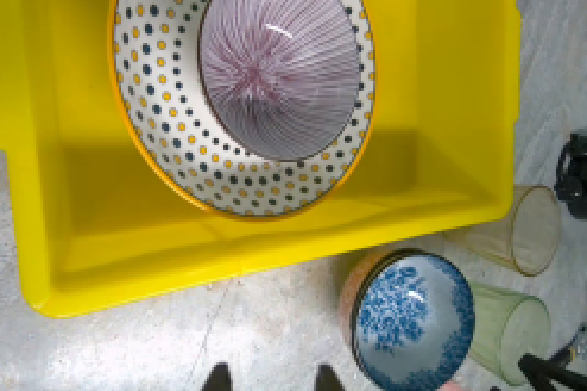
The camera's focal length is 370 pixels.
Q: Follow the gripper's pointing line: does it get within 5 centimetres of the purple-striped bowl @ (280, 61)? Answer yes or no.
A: yes
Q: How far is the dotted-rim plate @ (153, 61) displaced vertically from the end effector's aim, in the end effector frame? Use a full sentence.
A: In the tool frame, the up-or-down offset from the tool line to the dotted-rim plate @ (153, 61) is 4.0 centimetres up.
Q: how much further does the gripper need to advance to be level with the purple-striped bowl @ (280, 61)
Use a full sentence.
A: The purple-striped bowl @ (280, 61) lies ahead of the gripper tips, along the gripper axis, by 21.3 centimetres.
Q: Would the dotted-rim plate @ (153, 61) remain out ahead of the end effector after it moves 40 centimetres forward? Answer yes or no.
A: no
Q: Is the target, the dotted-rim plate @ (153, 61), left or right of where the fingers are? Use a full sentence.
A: To center on the dotted-rim plate @ (153, 61), the arm must translate left.
